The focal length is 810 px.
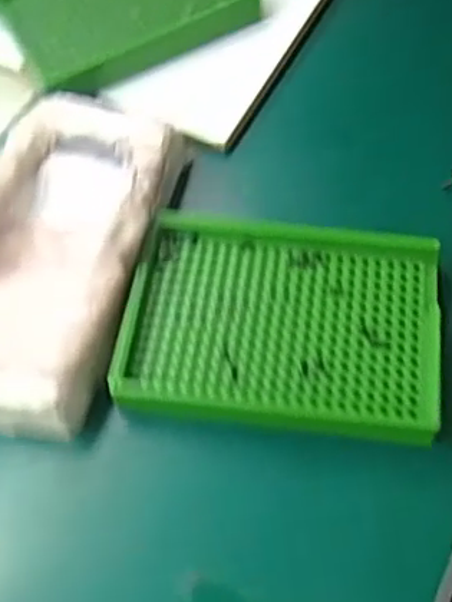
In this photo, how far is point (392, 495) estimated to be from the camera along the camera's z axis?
0.346m

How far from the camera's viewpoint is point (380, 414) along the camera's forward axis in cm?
34.5

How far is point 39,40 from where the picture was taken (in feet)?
1.465

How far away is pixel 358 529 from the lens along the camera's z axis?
342 mm

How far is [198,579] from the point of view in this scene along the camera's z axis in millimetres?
332

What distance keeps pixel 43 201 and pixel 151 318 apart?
85 millimetres

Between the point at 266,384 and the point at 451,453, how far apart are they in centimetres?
8.3

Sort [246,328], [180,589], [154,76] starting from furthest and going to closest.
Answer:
1. [154,76]
2. [246,328]
3. [180,589]

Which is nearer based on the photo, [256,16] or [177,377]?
[177,377]

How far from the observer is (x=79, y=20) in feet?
1.471

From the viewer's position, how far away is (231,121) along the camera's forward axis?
1.401 ft

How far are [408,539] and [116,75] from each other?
0.277 meters

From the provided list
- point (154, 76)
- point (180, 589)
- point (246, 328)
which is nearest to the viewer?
point (180, 589)

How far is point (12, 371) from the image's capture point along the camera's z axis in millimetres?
345

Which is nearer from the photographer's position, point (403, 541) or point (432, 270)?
point (403, 541)

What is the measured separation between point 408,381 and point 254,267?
8.8 centimetres

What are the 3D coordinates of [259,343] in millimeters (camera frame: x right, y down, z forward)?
(15, 18, 364)

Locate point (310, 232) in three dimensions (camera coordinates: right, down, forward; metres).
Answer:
(0.040, -0.032, 0.376)

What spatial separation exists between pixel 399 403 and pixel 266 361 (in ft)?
0.196

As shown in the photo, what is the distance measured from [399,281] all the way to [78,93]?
19.5cm

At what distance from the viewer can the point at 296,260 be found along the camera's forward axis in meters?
0.381

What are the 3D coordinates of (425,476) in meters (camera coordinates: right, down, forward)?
(0.084, 0.073, 0.347)
